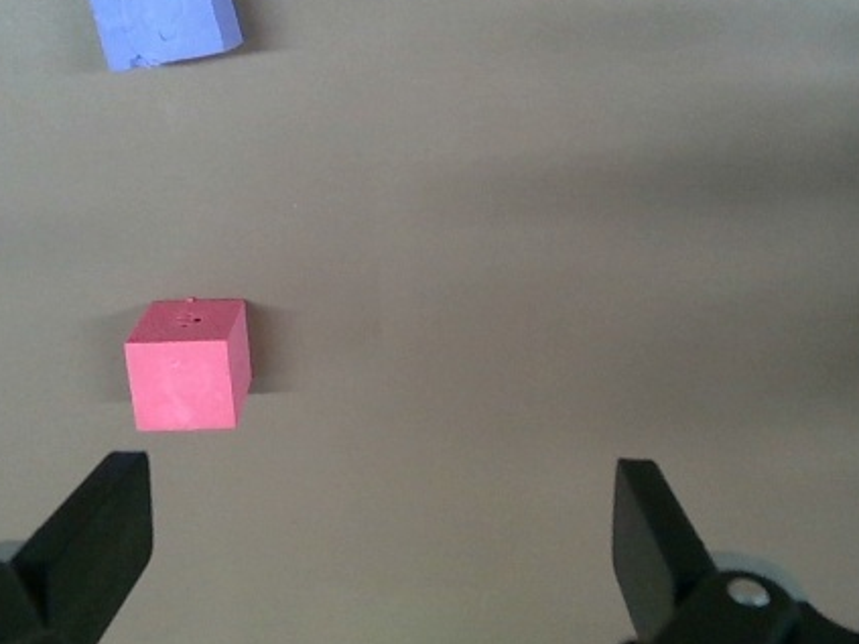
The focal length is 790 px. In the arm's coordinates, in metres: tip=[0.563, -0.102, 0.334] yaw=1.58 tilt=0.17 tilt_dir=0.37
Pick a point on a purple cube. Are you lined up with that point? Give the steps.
Purple cube: at (157, 5)
Spot straight below the gripper: (382, 170)
Error right in the picture ≈ -0.113 m
Error up in the picture ≈ 0.103 m
Picture right, in the arm's axes = (cos(yaw), sin(yaw)) = (cos(1.58), sin(1.58)) = (-0.009, 1.000)
Picture up, in the arm's axes = (-sin(yaw), cos(yaw)) = (-1.000, -0.009)
Move = error right × picture right + error up × picture up = -0.113 × (-0.009, 1.000) + 0.103 × (-1.000, -0.009) = (-0.102, -0.114) m
Target = tip + move = (0.563, -0.102) + (-0.102, -0.114) = (0.461, -0.216) m
Distance to move = √((-0.102)² + (-0.114)²) = 0.153 m
Lined up (within 0.02 m)? 0.153 ≥ 0.02, so no
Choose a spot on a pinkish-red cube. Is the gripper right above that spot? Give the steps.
Pinkish-red cube: at (187, 364)
Spot straight below the gripper: (382, 170)
Error right in the picture ≈ -0.118 m
Error up in the picture ≈ -0.102 m
Picture right, in the arm's axes = (cos(yaw), sin(yaw)) = (cos(1.58), sin(1.58)) = (-0.009, 1.000)
Picture up, in the arm's axes = (-sin(yaw), cos(yaw)) = (-1.000, -0.009)
Move = error right × picture right + error up × picture up = -0.118 × (-0.009, 1.000) + (-0.102) × (-1.000, -0.009) = (0.103, -0.117) m
Target = tip + move = (0.563, -0.102) + (0.103, -0.117) = (0.666, -0.219) m
Distance to move = √(0.103² + (-0.117)²) = 0.156 m
Lined up (within 0.02 m)? 0.156 ≥ 0.02, so no
